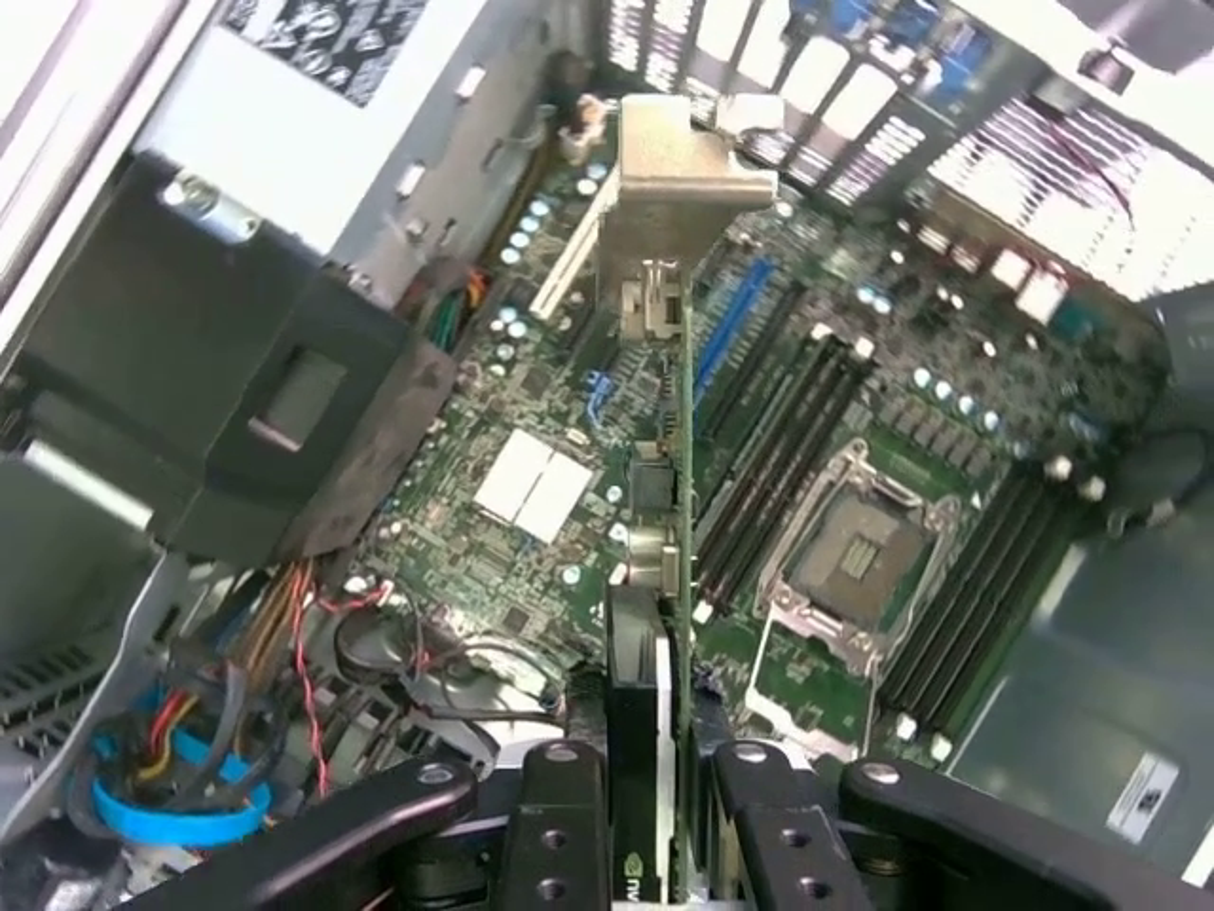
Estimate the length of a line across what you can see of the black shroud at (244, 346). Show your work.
Real span ~ 9.3 cm
Endpoints: (138, 501), (310, 252)
Span in pixels = sqrt((310 - 138)**2 + (501 - 252)**2) = 303 px
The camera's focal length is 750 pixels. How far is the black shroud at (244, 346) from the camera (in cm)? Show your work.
Distance = focal length * real span / span in pixels = 750 * 9.3 / 303 = 23.0 cm
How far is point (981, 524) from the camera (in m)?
0.374
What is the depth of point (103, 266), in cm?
22.0
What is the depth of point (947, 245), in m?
0.359
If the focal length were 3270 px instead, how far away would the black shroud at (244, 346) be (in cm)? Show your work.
Distance = focal length * real span / span in pixels = 3270 * 9.3 / 303 = 100.4 cm
